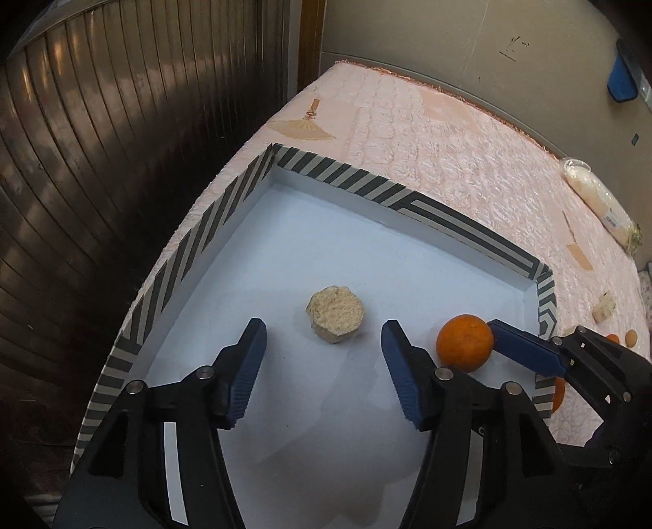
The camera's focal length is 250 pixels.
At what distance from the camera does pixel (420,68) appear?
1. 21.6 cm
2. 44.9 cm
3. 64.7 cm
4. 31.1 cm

2. 44.9 cm

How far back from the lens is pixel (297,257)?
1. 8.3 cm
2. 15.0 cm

2. 15.0 cm

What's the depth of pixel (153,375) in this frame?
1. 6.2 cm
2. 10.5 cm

2. 10.5 cm

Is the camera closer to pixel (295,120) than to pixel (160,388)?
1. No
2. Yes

1. No

